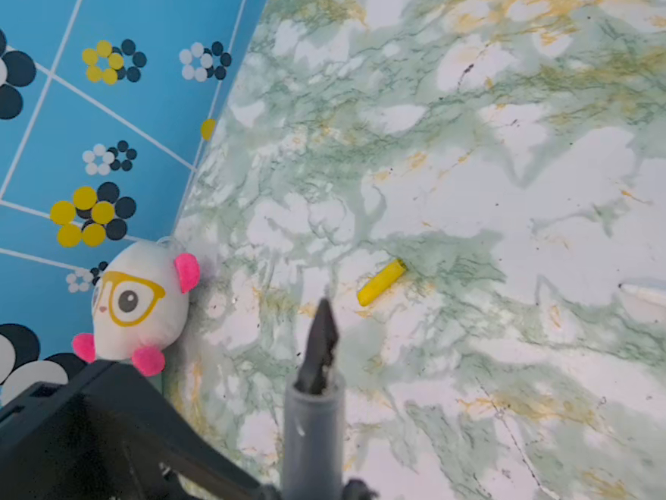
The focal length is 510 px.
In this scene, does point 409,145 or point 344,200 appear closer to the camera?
point 409,145

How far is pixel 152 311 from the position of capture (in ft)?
1.57

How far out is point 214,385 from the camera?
471 mm

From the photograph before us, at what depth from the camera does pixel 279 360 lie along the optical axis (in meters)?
0.42

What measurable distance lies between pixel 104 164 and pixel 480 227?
17.59 inches

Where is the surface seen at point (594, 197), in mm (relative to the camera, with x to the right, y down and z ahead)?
(145, -28, 298)

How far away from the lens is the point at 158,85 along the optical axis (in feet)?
1.94

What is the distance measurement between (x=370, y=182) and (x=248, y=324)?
0.16m

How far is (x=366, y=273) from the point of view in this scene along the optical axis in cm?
38.7

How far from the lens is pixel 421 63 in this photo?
404mm

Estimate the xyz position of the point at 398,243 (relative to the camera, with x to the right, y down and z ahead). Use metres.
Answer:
(0.047, -0.005, 0.375)

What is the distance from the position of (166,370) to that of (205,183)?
19.9 cm

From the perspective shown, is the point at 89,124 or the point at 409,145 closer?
the point at 409,145

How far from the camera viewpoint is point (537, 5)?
1.150 feet

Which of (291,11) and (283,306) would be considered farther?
(291,11)

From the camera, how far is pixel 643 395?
0.26 metres

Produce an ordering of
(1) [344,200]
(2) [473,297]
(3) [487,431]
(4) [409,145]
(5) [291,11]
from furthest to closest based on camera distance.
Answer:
(5) [291,11] > (1) [344,200] > (4) [409,145] > (2) [473,297] > (3) [487,431]

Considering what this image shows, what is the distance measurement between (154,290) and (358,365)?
0.733ft

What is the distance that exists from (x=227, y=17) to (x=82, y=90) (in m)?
0.20

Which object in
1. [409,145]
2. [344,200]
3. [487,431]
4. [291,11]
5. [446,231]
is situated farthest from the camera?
[291,11]

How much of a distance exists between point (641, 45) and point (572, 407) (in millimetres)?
193

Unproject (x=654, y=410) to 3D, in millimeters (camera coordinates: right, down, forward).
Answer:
(150, 70, 258)

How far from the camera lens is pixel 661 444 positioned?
0.834ft
